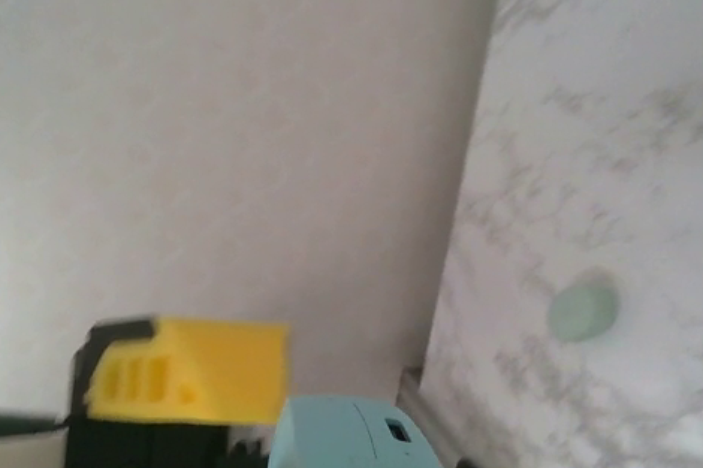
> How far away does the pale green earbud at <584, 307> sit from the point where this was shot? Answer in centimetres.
That's 45.5 centimetres.
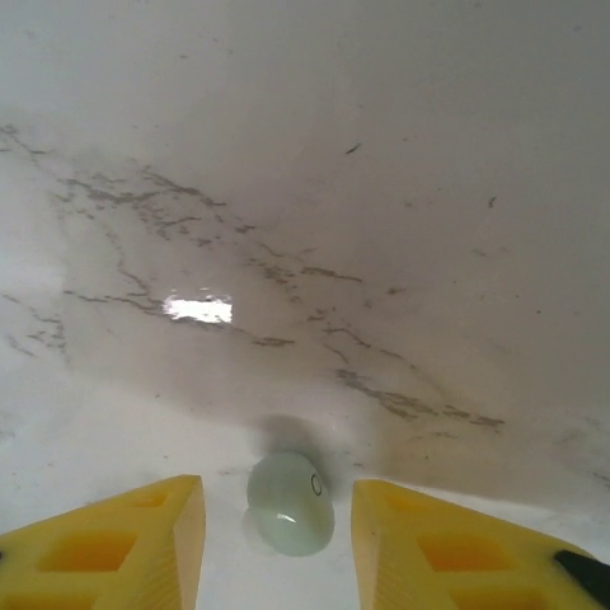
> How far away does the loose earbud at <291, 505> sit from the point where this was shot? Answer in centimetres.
That's 9.5 centimetres.
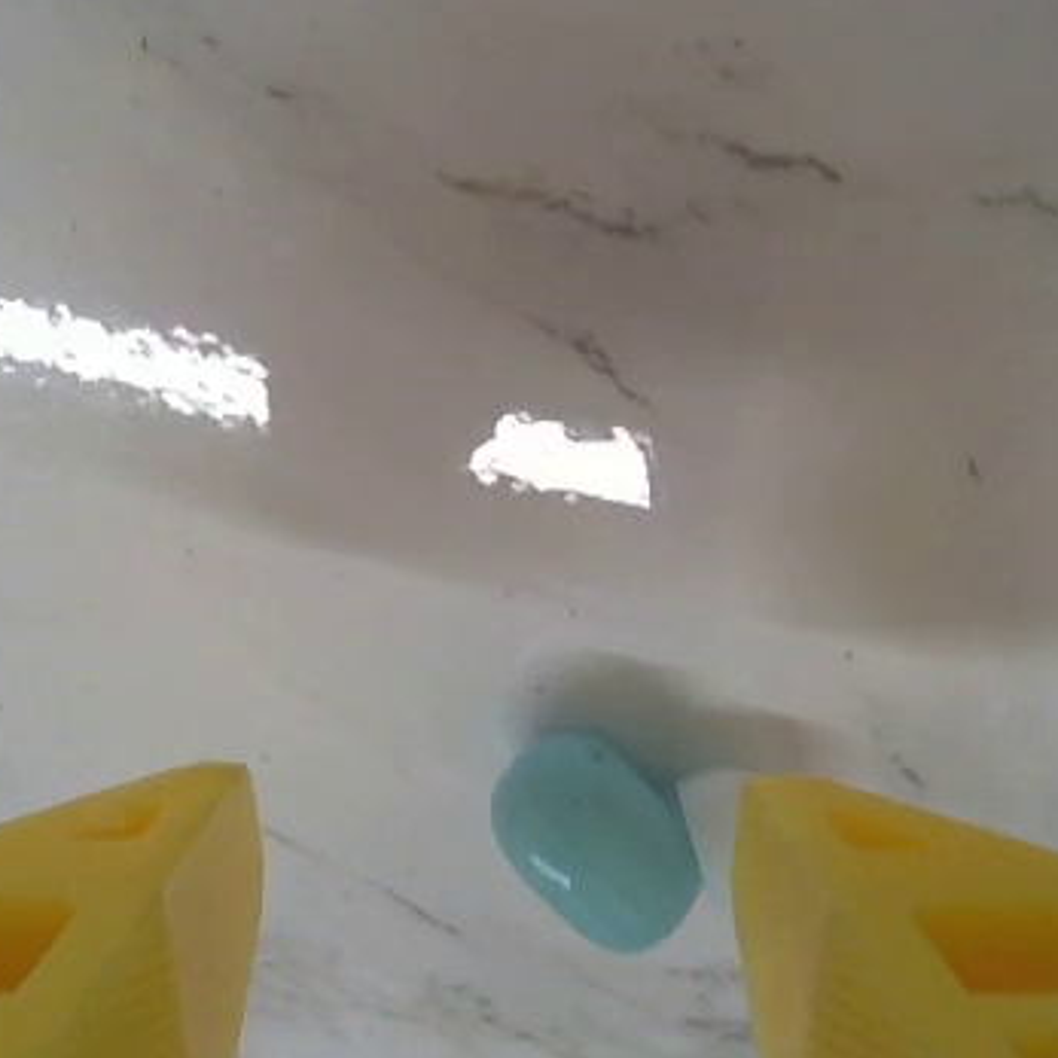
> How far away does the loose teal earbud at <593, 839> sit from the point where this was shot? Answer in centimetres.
That's 10.9 centimetres.
